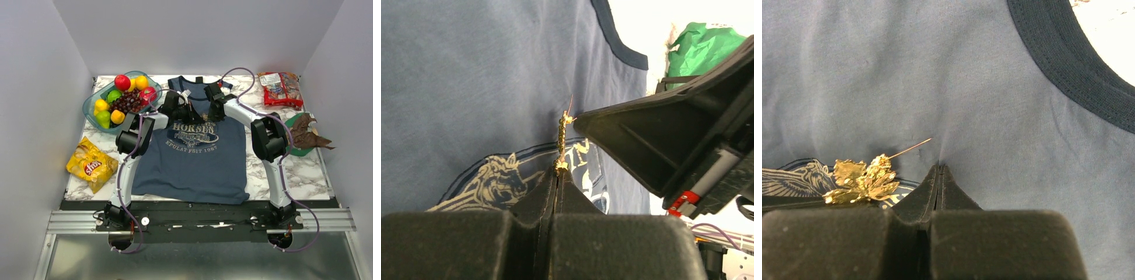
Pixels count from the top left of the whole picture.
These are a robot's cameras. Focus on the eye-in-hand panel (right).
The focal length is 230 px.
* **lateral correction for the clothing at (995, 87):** right
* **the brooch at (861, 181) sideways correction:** 48 mm left
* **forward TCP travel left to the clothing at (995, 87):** 27 mm
